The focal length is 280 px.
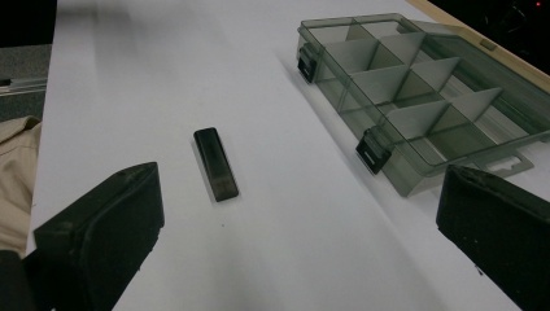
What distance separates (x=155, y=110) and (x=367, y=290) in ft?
0.692

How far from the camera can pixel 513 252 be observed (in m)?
0.065

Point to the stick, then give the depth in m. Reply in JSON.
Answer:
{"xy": [215, 163], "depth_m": 0.202}

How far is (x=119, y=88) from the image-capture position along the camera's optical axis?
255 millimetres

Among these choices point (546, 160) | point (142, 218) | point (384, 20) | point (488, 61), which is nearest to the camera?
point (142, 218)

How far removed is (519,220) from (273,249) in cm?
13.2

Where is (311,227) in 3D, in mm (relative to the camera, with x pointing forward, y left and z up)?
(186, -25, -47)

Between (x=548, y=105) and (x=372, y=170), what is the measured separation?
9.07 inches

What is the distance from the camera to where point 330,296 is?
160 millimetres

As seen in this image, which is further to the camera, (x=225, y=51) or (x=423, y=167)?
(x=225, y=51)

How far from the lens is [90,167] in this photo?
199 millimetres

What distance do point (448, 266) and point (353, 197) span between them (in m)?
0.072

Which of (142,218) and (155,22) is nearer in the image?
(142,218)

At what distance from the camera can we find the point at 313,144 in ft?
0.768

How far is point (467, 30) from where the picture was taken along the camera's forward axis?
0.381 meters

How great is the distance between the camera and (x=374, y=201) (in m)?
0.204

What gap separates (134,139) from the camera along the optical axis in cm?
21.9

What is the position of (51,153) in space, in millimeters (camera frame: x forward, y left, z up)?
(203, 162, 2)
